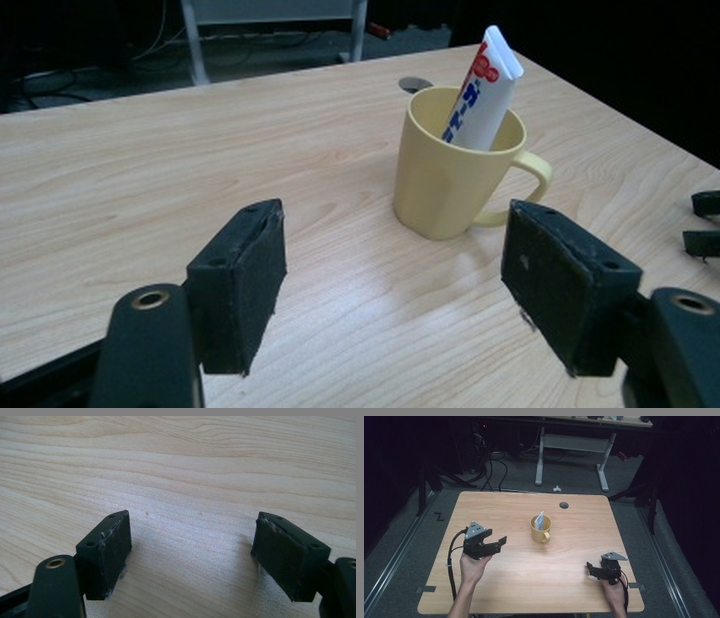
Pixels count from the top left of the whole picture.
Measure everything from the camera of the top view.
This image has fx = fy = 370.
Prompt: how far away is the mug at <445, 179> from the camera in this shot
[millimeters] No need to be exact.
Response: 259 millimeters

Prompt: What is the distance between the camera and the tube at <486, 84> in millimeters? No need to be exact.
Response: 216 millimeters

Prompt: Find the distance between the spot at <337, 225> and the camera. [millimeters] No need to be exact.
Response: 314 millimeters

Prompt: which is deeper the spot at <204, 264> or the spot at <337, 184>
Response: the spot at <337, 184>

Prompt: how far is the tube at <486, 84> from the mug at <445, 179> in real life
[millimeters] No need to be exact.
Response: 70 millimeters

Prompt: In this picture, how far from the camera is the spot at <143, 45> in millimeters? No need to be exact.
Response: 1675 millimeters

